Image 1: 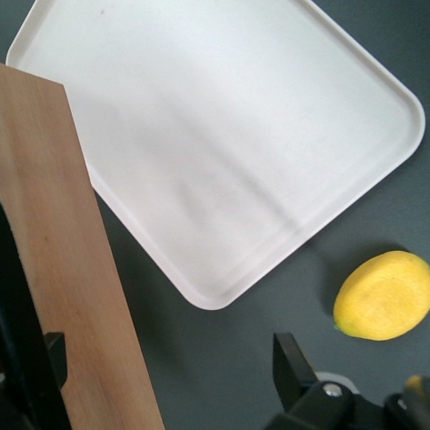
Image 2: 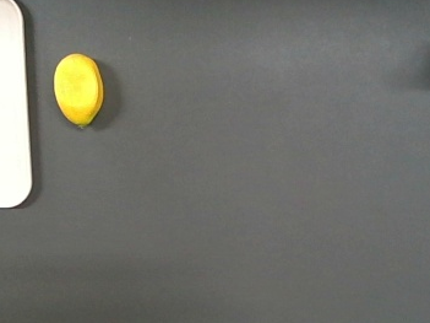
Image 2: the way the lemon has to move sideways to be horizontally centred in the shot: right.
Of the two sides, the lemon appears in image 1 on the right.
